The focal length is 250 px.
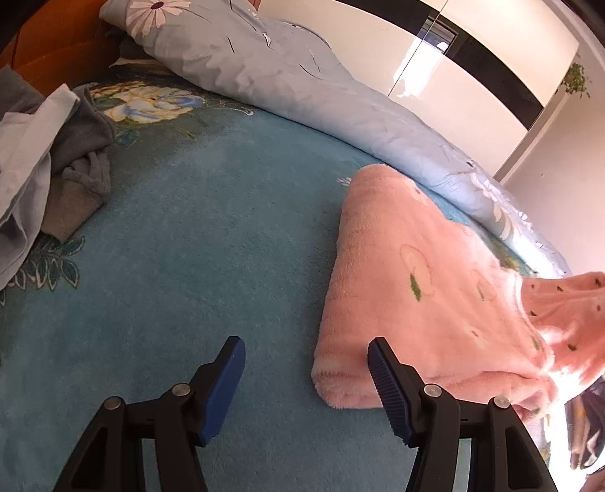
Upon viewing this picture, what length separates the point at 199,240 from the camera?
7.37 inches

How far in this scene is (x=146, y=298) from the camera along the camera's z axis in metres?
0.140

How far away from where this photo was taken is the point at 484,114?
129.1 cm

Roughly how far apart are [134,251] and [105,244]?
2.9cm

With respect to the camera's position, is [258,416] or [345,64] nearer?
[258,416]

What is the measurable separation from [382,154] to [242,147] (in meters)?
0.267

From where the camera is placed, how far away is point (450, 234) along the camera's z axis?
21.5cm

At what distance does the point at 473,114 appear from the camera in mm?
1326

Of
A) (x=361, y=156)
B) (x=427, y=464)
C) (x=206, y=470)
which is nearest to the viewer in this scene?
(x=427, y=464)

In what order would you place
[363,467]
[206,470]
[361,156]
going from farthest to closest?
[361,156], [363,467], [206,470]

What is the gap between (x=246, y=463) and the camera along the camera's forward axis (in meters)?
0.095

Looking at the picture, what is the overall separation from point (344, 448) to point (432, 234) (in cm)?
18.6

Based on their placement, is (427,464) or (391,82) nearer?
(427,464)

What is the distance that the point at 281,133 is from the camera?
37.7cm

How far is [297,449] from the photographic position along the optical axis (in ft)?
0.359

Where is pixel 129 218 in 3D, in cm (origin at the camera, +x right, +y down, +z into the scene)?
(-14.7, -2.8, 17.5)

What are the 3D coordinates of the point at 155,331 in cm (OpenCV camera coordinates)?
(-9.3, 5.1, 12.9)

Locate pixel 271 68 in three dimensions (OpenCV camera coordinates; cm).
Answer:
(-6.4, -37.6, 42.3)

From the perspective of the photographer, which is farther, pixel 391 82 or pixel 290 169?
pixel 391 82

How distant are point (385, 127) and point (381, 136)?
4.6 cm

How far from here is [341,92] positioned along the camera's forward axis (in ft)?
1.792

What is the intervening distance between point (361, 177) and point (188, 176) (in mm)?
176

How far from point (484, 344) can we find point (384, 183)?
0.165m
